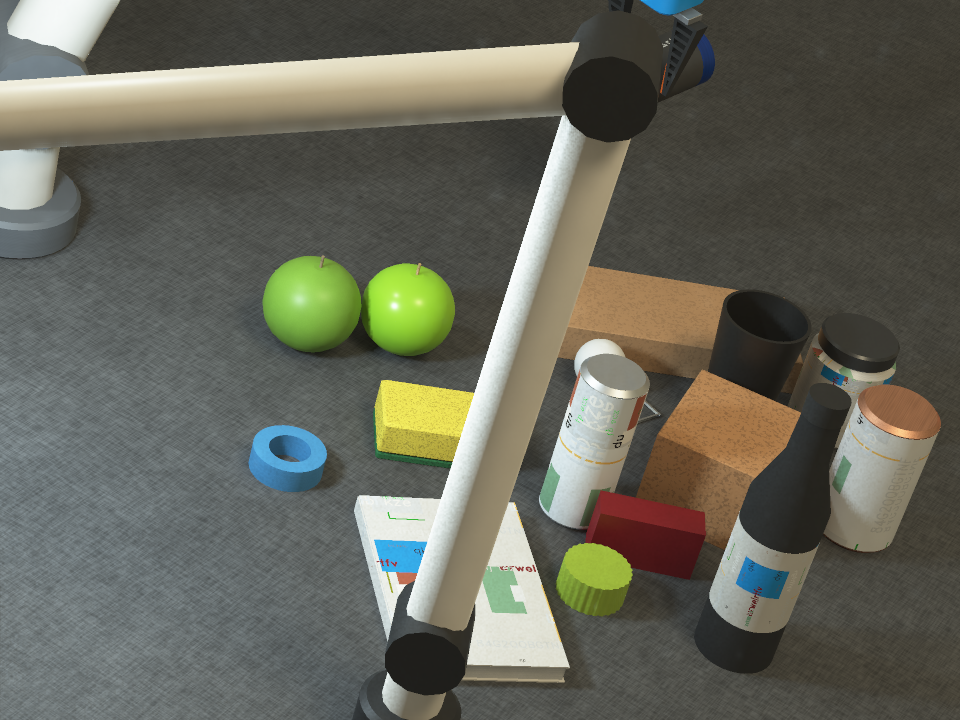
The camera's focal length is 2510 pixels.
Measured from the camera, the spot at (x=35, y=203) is 2.02 metres away.
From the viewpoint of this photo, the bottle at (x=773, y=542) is 1.75 metres away.
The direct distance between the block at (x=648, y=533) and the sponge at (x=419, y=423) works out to 0.19 metres.
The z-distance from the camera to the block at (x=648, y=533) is 1.86 metres.
